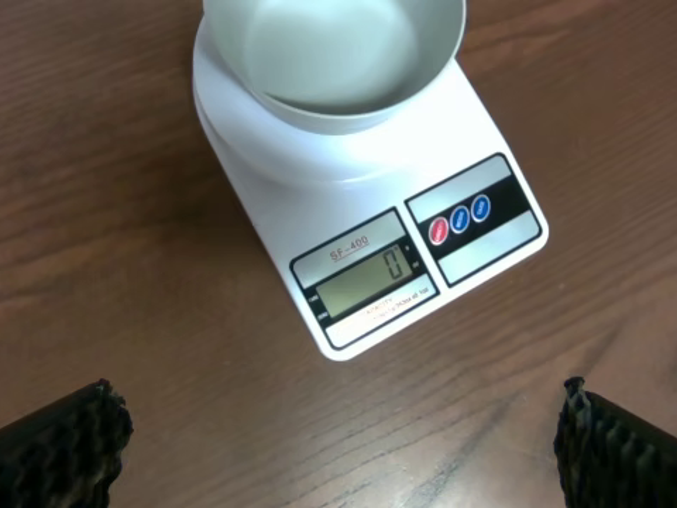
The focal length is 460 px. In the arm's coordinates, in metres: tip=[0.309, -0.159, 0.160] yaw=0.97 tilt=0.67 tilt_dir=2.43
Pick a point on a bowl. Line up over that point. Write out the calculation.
Bowl: pixel (332, 57)
Going straight down, the gripper lands at: (317, 375)
Offset right in the picture ≈ 0.003 m
Offset up in the picture ≈ 0.171 m
Picture right, in the arm's axes = (cos(yaw), sin(yaw)) = (cos(0.97), sin(0.97)) = (0.565, 0.825)
Picture up, in the arm's axes = (-sin(yaw), cos(yaw)) = (-0.825, 0.565)
Move = offset right × picture right + offset up × picture up = 0.003 × (0.565, 0.825) + 0.171 × (-0.825, 0.565) = (-0.139, 0.099) m
Goal = tip + move = (0.309, -0.159) + (-0.139, 0.099) = (0.170, -0.060) m
Length of the move = √((-0.139)² + 0.099²) = 0.171 m
Lined up already (within 0.02 m)? 0.171 ≥ 0.02, so no
